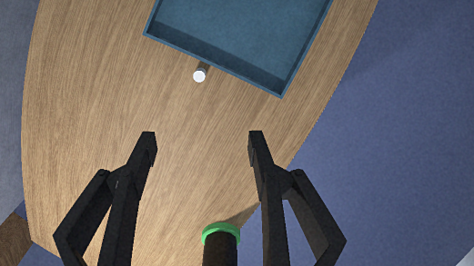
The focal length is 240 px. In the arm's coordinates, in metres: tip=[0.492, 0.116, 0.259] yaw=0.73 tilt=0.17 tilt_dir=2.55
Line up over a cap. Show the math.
Cap: pixel (199, 74)
Where the gripper would land: (215, 71)
Error right in the picture ~ -0.023 m
Error up in the picture ~ 0.000 m
Picture right, in the arm's axes = (cos(yaw), sin(yaw)) = (cos(0.73), sin(0.73)) = (0.745, 0.667)
Picture up, in the arm's axes = (-sin(yaw), cos(yaw)) = (-0.667, 0.745)
Move = error right * picture right + error up * picture up = -0.023 * (0.745, 0.667) + 0.000 * (-0.667, 0.745) = (-0.017, -0.015) m
Target = tip + move = (0.492, 0.116) + (-0.017, -0.015) = (0.475, 0.101) m
Length of the move = sqrt((-0.017)**2 + (-0.015)**2) = 0.023 m
Lined up to begin with (within 0.02 m)? 0.023 >= 0.02, so no
